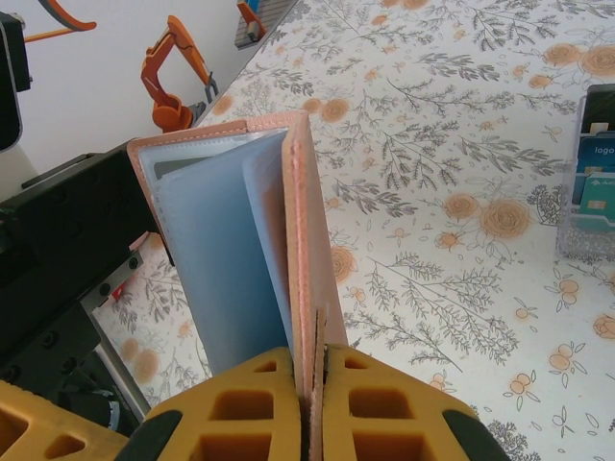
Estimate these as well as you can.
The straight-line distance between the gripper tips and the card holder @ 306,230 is 0.038 m.
